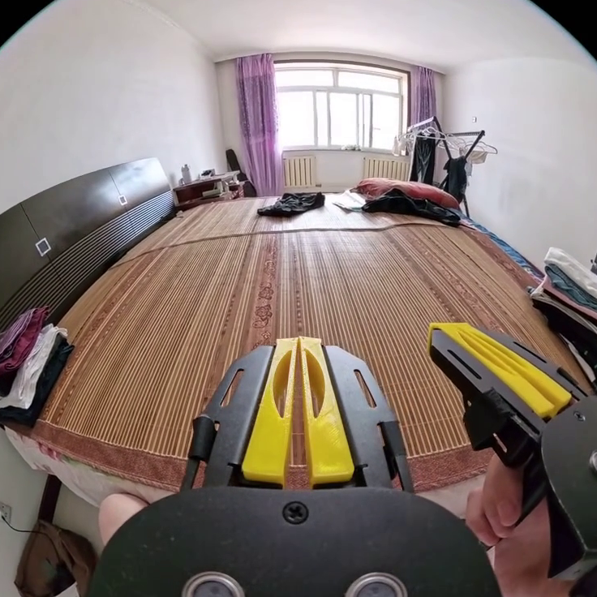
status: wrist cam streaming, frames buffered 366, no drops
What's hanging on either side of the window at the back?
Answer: Those are curtains.
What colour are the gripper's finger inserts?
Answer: They're bright yellow.
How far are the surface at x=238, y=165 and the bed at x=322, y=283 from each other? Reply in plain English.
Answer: Straight line: 6.78 metres.
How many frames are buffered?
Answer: 366 frames
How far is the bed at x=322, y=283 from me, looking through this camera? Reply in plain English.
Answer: 1.14 metres, roughly.
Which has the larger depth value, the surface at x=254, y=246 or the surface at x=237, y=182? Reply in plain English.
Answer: I think the surface at x=237, y=182.
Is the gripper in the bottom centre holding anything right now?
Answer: No, there's nothing between its fingers.
